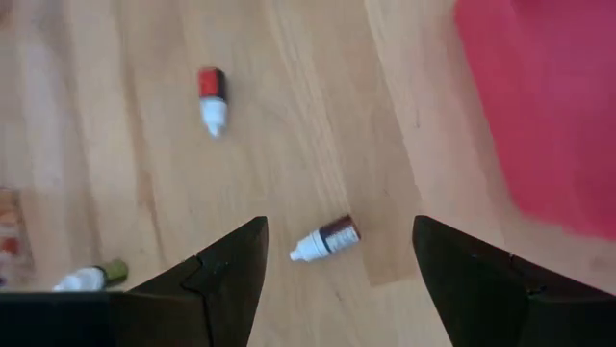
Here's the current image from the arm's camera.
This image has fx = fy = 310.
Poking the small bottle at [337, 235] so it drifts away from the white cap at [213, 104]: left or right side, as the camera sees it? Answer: left
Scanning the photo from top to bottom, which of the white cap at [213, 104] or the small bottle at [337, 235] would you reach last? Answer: the small bottle
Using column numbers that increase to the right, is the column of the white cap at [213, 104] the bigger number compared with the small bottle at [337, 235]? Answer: no
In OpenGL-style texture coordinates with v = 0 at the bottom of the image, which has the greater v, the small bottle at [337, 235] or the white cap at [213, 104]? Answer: the white cap
